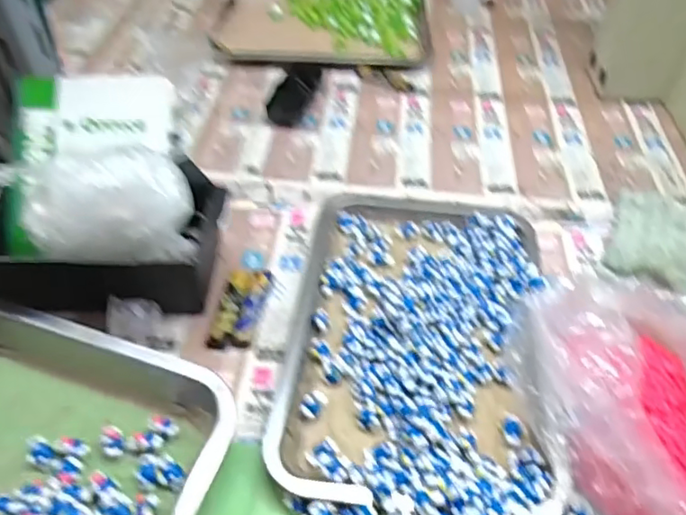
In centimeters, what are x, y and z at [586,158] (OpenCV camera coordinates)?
(28.8, -11.8, 68.8)

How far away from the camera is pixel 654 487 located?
1.186 ft

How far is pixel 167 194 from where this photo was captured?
17.10 inches

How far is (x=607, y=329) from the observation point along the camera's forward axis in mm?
396

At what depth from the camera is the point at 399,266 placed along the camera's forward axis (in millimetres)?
553

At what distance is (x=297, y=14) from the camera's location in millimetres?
917

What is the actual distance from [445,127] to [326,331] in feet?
1.148

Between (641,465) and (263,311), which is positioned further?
(263,311)

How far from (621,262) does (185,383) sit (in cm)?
40.7

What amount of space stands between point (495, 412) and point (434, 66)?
549mm

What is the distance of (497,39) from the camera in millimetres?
888

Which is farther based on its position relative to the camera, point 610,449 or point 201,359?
point 201,359

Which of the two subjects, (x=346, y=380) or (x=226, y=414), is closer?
(x=226, y=414)

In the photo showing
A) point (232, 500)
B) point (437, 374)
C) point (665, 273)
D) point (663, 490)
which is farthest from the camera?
point (665, 273)

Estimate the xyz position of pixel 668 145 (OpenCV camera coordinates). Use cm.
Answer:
(38.9, -13.4, 69.4)

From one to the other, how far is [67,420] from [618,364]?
0.391m

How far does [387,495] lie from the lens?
38.2cm

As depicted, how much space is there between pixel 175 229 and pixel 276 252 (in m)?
0.141

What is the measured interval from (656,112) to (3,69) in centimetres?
74.6

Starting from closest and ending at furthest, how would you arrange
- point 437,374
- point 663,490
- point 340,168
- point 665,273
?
point 663,490, point 437,374, point 665,273, point 340,168

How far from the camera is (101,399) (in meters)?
0.453

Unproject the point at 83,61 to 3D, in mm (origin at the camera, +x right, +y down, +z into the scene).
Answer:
(-344, -260, 769)

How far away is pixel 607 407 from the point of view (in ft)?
1.240
